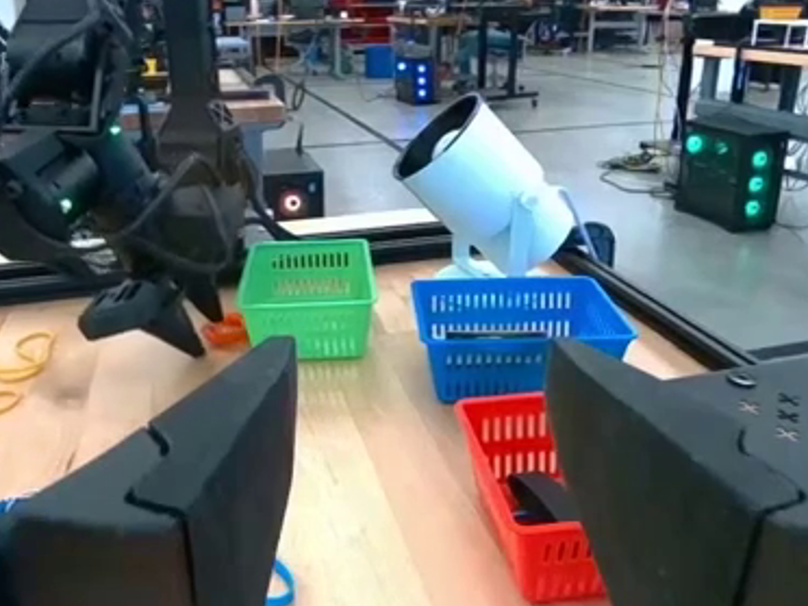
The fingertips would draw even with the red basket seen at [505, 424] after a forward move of 0.262m.
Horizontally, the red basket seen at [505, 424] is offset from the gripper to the right.
